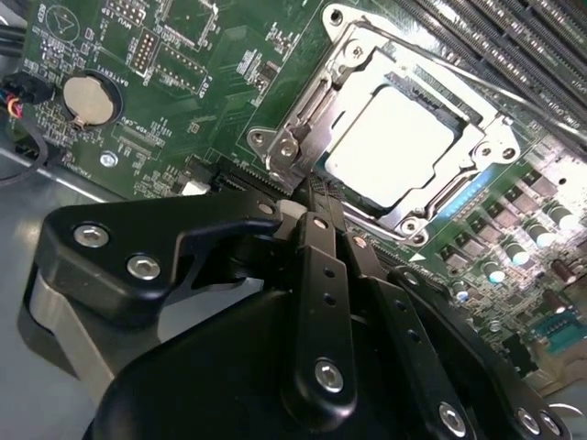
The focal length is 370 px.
<question>dist the spot at [537, 330] to the spot at [442, 152]? [mm] Just the number.</question>
<answer>140</answer>
<question>Given the spot at [375, 66] and the spot at [537, 330], return the one farther from the camera.</question>
<answer>spot at [537, 330]</answer>
<question>Is it the case that the spot at [380, 235] lies farther from the camera than the spot at [442, 152]? Yes or no?</question>
<answer>yes</answer>
